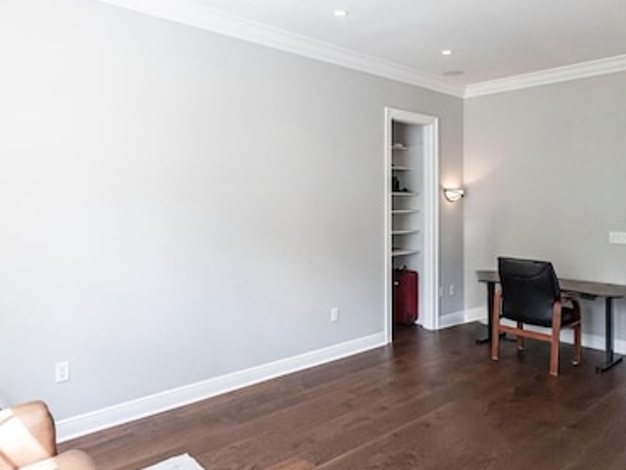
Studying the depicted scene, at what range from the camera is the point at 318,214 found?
4219 mm

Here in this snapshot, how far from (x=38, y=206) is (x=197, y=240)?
3.37 feet

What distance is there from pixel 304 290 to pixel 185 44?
215 centimetres

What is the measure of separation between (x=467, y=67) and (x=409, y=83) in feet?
1.94

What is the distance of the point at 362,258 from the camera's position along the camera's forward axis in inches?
182

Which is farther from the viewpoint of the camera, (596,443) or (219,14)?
(219,14)

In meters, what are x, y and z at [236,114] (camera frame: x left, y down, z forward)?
(0.58, -0.92, 3.63)

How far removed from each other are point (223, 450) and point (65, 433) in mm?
987

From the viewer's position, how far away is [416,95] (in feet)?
16.5

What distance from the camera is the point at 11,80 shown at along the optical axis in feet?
8.89

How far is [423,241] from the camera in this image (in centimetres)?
543

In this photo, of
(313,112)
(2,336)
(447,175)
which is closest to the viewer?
(2,336)

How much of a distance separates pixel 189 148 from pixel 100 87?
0.68 m

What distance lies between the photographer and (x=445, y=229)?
550 cm

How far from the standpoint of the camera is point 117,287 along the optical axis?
124 inches

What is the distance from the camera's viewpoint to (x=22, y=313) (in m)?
2.82

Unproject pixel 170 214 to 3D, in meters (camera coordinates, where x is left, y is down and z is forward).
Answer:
(0.98, -0.15, 3.34)

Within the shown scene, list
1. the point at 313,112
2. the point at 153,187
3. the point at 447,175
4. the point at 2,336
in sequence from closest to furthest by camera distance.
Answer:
the point at 2,336 < the point at 153,187 < the point at 313,112 < the point at 447,175

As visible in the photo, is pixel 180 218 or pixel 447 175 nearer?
pixel 180 218

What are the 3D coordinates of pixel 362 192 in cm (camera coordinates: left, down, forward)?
(-48, -41, 457)

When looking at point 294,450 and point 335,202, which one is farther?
point 335,202

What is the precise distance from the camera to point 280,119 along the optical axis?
3.89 metres

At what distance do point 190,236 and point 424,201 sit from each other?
9.52 feet
